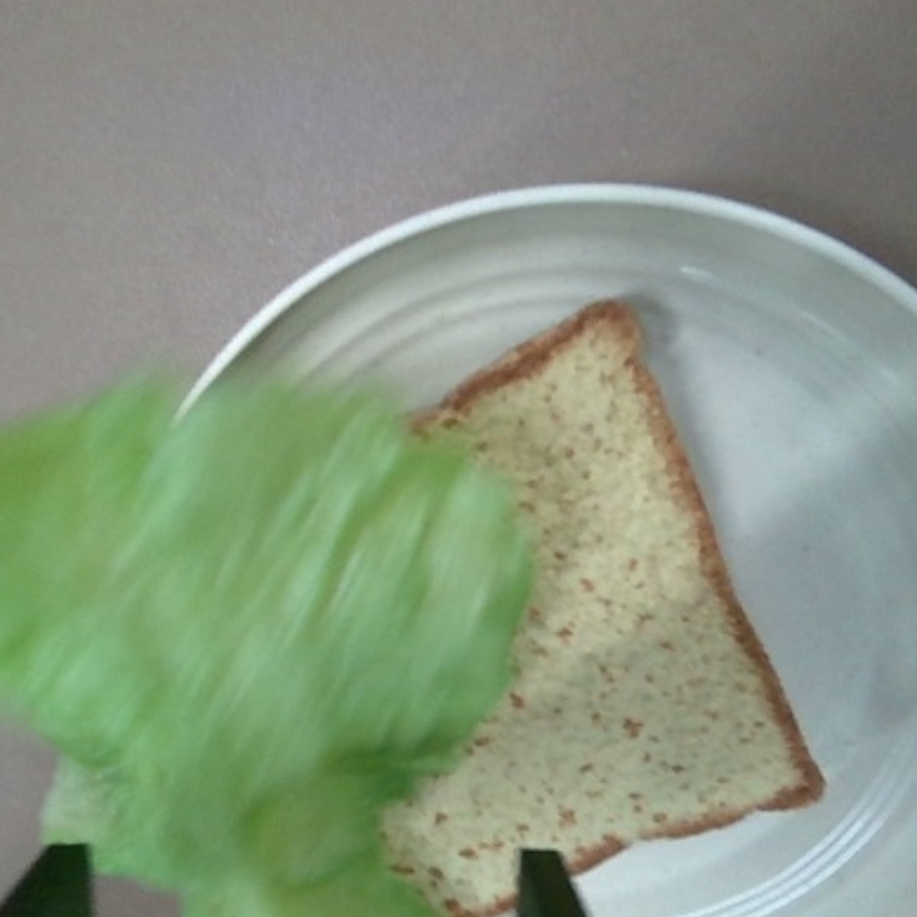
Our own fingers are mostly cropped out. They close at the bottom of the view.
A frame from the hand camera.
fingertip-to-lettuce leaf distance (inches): 2.1
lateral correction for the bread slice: right
